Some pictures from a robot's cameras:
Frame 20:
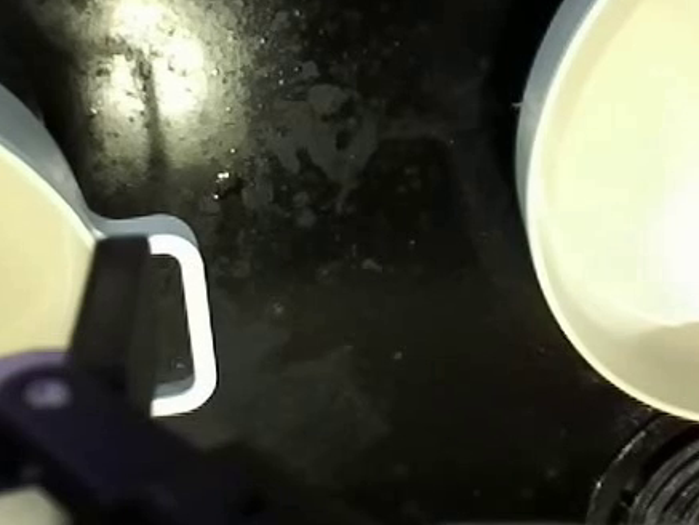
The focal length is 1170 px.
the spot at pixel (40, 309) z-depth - 0.522 meters
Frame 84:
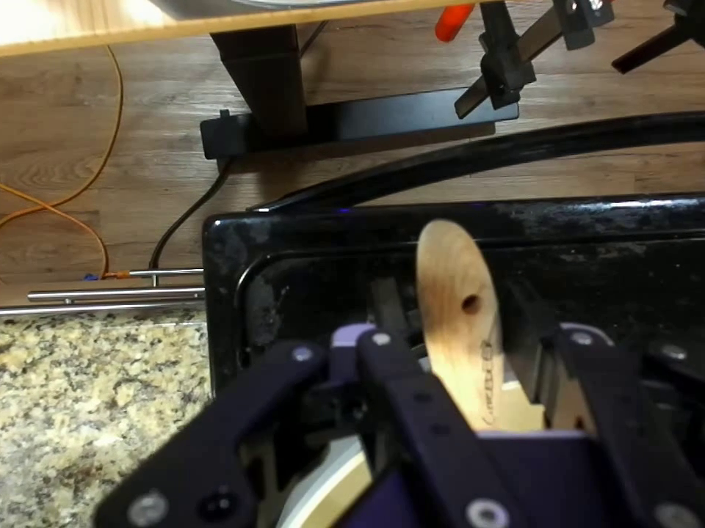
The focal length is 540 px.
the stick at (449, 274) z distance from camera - 0.149 meters
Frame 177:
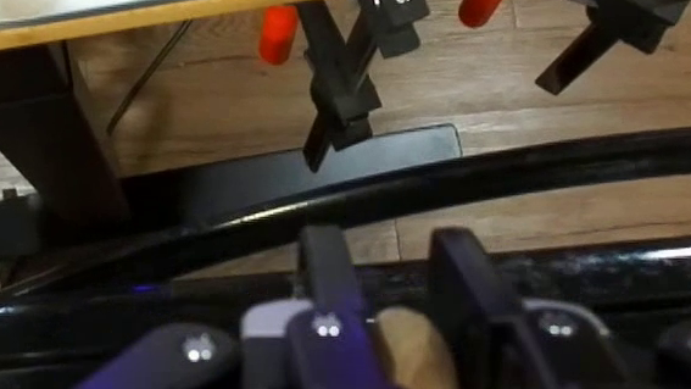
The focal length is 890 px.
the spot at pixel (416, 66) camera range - 1.356 meters
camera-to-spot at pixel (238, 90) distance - 1.291 meters
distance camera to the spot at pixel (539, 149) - 0.450 meters
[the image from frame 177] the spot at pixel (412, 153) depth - 1.262 meters
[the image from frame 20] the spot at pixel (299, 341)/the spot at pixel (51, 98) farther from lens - the spot at pixel (299, 341)
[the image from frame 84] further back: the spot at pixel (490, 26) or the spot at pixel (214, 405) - the spot at pixel (490, 26)
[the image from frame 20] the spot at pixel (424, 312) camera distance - 0.603 meters
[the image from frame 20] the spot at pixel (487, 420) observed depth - 0.642 meters
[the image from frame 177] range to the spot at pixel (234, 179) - 1.175 meters
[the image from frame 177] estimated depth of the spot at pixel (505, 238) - 1.318 meters
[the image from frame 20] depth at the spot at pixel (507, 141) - 0.571 meters
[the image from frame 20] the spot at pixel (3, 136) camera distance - 0.395 meters
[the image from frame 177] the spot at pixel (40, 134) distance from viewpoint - 0.681 meters
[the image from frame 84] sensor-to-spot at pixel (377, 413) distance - 0.102 meters
